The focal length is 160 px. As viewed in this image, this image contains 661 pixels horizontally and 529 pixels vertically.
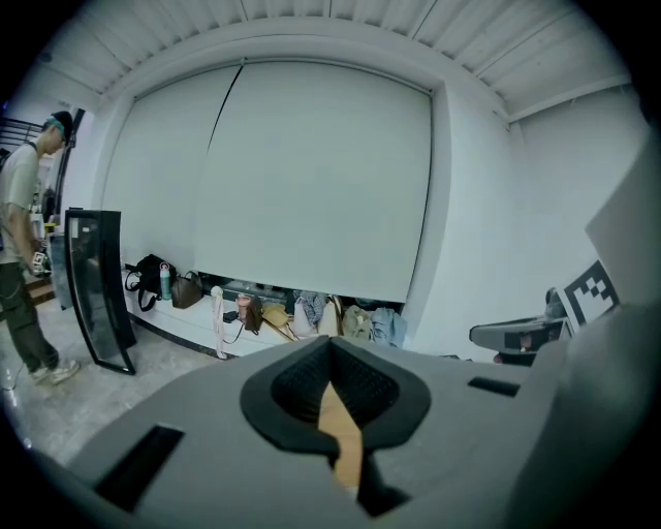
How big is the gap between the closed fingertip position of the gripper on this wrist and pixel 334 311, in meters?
0.89

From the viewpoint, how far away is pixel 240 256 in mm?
1024

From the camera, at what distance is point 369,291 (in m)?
1.17

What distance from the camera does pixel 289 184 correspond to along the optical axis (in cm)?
97.3

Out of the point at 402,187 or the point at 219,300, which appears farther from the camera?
the point at 402,187

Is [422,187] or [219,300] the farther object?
[422,187]

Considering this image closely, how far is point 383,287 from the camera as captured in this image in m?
1.17

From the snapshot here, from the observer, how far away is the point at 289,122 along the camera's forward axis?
88.7 centimetres

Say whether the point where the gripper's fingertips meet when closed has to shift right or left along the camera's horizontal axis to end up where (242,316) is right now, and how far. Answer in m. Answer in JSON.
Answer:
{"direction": "left", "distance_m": 0.596}

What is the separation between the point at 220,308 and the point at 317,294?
685mm

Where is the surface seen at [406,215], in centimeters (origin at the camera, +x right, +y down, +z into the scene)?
(57.9, -35.5, 109.3)

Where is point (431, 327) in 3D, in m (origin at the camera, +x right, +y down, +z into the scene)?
(0.776, 0.500, 1.028)

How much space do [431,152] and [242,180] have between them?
5.061 ft

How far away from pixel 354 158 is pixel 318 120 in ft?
1.32

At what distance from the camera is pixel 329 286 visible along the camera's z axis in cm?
112.5

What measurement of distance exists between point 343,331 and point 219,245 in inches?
41.94

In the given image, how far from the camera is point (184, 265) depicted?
0.99 metres

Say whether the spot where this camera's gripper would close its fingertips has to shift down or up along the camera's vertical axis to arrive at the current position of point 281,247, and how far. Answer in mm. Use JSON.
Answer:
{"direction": "up", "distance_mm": 154}

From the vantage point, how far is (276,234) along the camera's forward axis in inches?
40.27

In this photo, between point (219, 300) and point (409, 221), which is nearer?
point (219, 300)

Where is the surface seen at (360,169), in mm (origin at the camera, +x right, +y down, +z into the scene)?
(218, -653, 1001)

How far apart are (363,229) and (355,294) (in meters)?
0.49

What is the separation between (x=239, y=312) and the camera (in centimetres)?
96.3

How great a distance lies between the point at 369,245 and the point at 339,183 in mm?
484

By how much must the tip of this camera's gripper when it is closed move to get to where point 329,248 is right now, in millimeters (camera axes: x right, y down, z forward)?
(-9, -148, 967)
